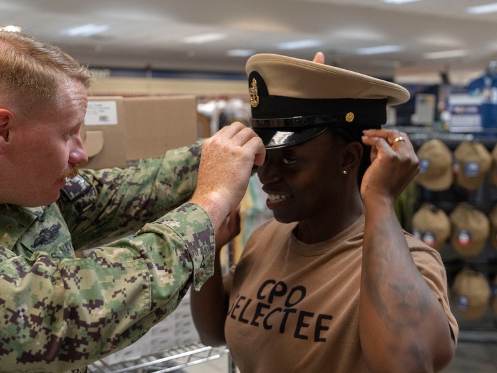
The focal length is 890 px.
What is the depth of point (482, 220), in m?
3.187
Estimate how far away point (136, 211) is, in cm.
149.1
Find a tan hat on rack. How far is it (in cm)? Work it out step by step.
Position in the image: (469, 229)
Edge pixels: (465, 202), (471, 256)
Apparent span = sqrt((471 - 465)^2 + (256 - 202)^2) = 54 px
Physical span: about 19.4 cm
Depth = focal length * physical span / apparent span = 890 * 19.4 / 54 = 319.7 cm
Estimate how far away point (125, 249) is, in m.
1.189
